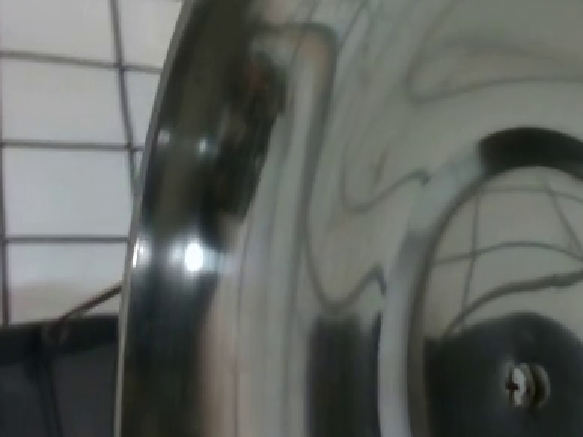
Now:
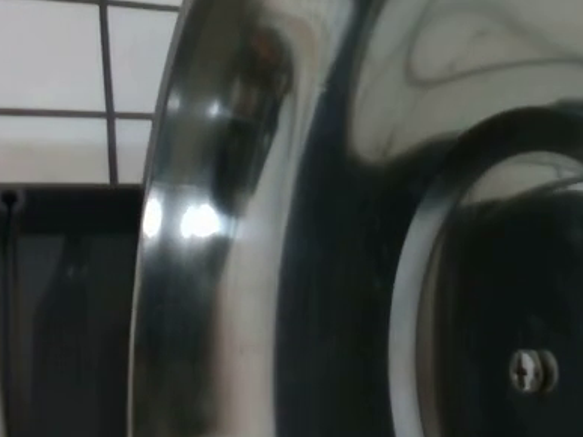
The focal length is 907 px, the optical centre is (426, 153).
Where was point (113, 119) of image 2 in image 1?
[4, 247]
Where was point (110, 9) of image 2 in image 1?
[5, 149]
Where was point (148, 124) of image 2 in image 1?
[35, 249]
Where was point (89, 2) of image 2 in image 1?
out of view
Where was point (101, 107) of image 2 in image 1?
out of view
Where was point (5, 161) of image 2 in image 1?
out of view
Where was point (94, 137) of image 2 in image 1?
out of view
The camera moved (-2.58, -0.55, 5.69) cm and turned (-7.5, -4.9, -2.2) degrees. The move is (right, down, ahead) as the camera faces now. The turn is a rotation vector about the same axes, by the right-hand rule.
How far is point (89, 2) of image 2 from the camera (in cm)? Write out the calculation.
Same point in image 1: out of view, so can't triangulate
Depth ~ 32.2 cm
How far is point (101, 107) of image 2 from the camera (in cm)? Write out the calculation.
Same point in image 1: out of view, so can't triangulate
Depth ~ 30.9 cm
